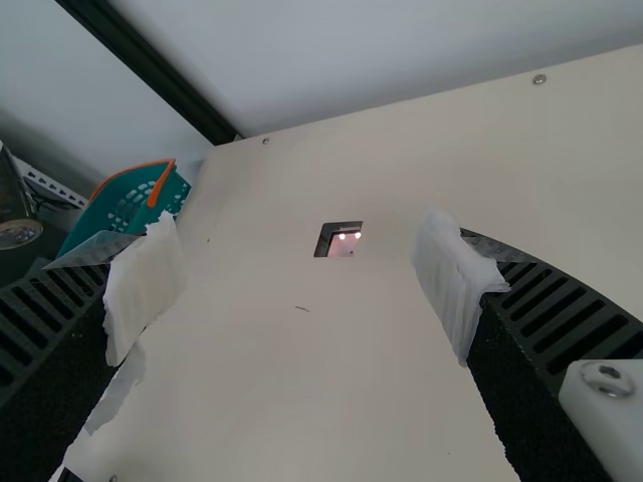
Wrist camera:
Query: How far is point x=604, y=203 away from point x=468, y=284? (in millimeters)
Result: 356
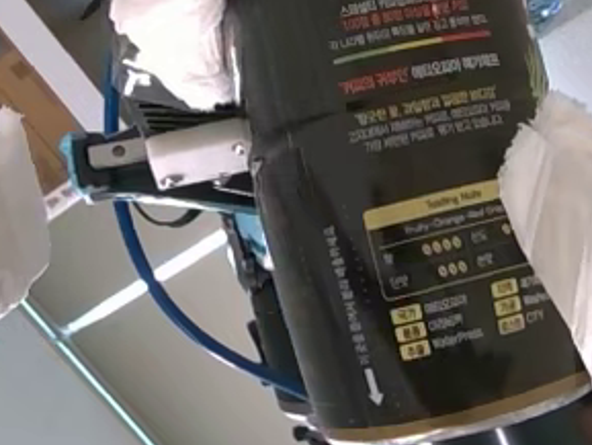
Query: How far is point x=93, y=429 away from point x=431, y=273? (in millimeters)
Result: 2763
